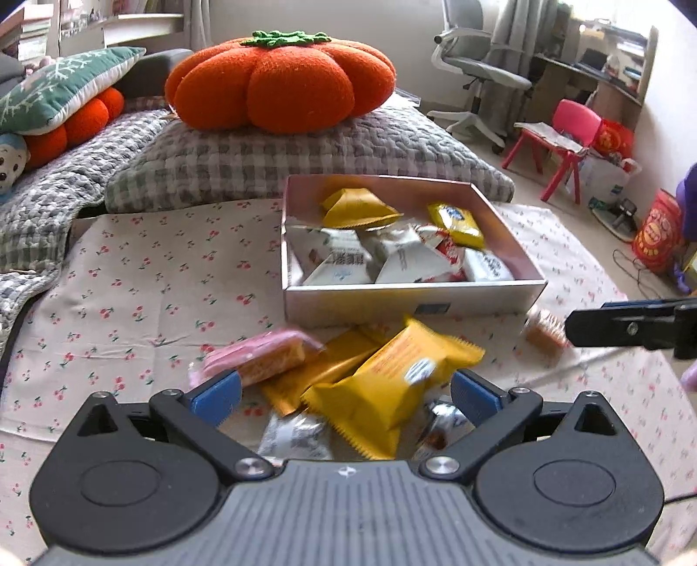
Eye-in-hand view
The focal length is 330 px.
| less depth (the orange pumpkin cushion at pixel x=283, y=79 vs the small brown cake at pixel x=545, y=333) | small brown cake |
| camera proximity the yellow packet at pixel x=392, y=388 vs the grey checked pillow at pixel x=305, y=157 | yellow packet |
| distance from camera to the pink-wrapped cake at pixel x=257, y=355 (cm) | 21.3 |
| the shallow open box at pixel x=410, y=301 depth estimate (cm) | 26.3 |
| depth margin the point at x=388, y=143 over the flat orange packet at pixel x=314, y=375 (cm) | 20.0 |
